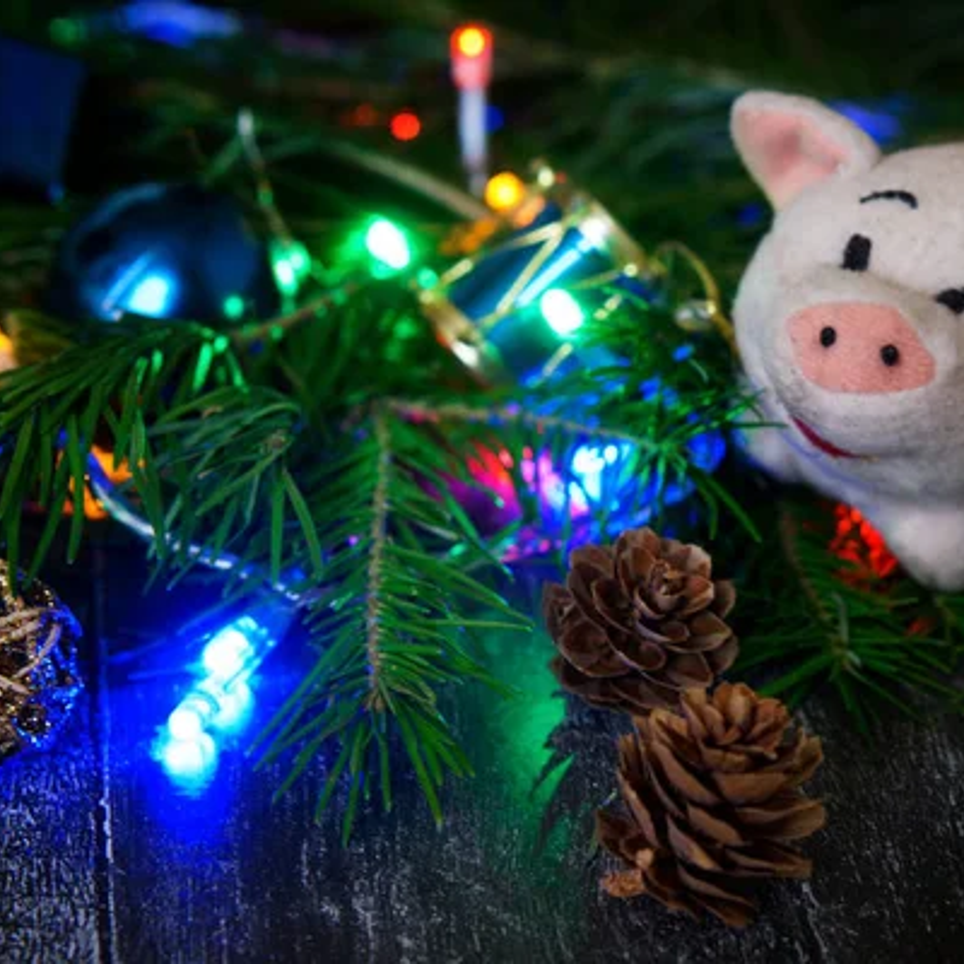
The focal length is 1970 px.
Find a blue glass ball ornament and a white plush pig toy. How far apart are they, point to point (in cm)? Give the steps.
Blue glass ball ornament: pixel (165, 259), depth: about 41.8 cm
White plush pig toy: pixel (955, 324), depth: about 35.6 cm
Offset across the image: about 15.6 cm
Depth offset = 41.8 - 35.6 = 6.2 cm
Straight-line distance = sqrt(offset across the image^2 + depth offset^2) = sqrt(15.6^2 + 6.2^2) = 16.8 cm
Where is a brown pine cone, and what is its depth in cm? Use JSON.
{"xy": [712, 803], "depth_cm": 32.4}
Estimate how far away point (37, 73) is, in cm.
45.6
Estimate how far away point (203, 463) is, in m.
0.364
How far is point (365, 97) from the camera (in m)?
0.546
